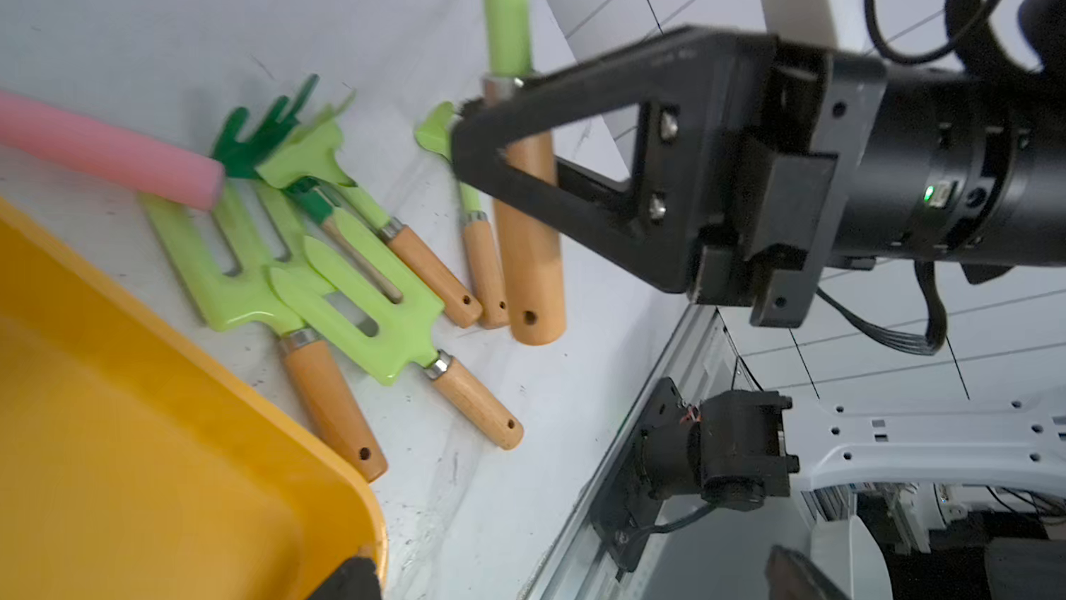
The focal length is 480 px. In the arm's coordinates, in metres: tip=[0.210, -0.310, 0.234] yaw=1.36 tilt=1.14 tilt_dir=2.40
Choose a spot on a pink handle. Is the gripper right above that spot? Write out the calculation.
Pink handle: pixel (60, 136)
Where the gripper would land: (229, 549)
Error right in the image ≈ -0.107 m
Error up in the image ≈ 0.153 m
Image right, in the arm's axes = (cos(yaw), sin(yaw)) = (cos(1.36), sin(1.36)) = (0.209, 0.978)
Image up, in the arm's axes = (-sin(yaw), cos(yaw)) = (-0.978, 0.209)
Move = error right * image right + error up * image up = -0.107 * (0.209, 0.978) + 0.153 * (-0.978, 0.209) = (-0.172, -0.073) m
Goal = tip + move = (0.210, -0.310) + (-0.172, -0.073) = (0.038, -0.383) m
Length of the move = sqrt((-0.172)^2 + (-0.073)^2) = 0.187 m
Lined up (within 0.02 m)? 0.187 >= 0.02, so no
